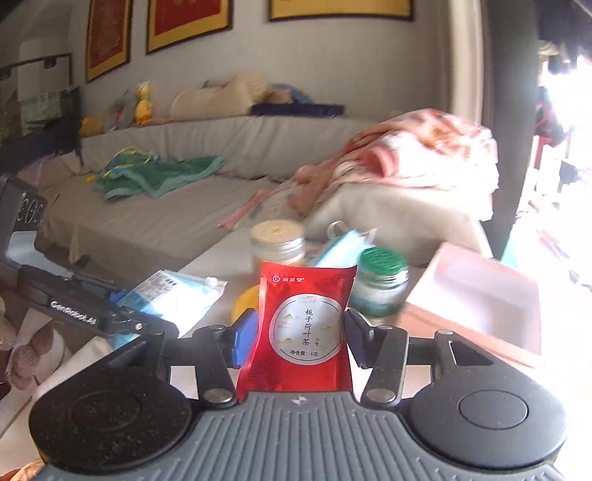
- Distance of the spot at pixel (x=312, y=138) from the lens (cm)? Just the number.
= 101.1
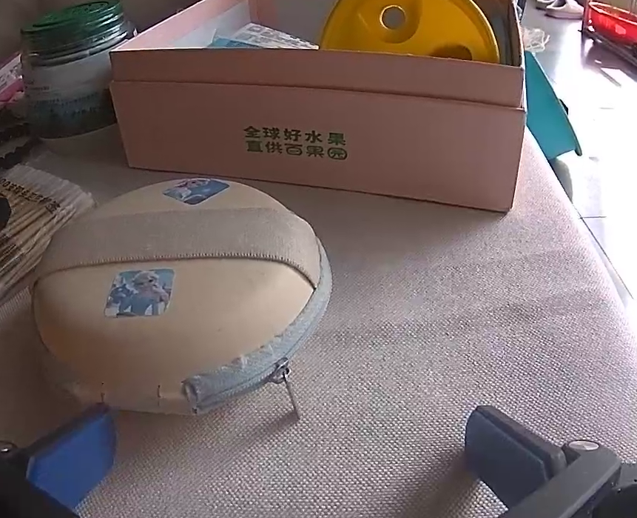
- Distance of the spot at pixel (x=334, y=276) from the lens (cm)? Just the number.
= 20.5
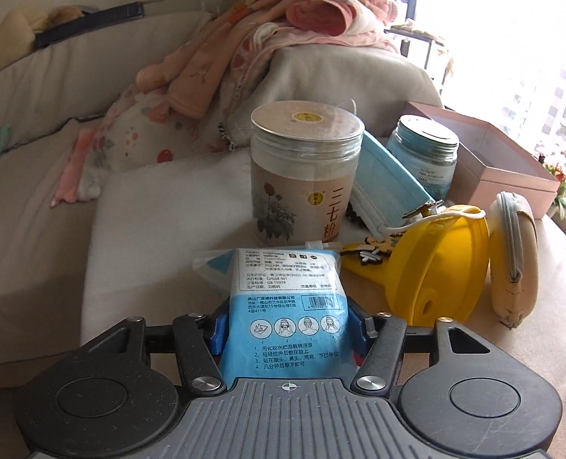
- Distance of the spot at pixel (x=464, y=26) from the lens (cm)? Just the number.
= 145.9
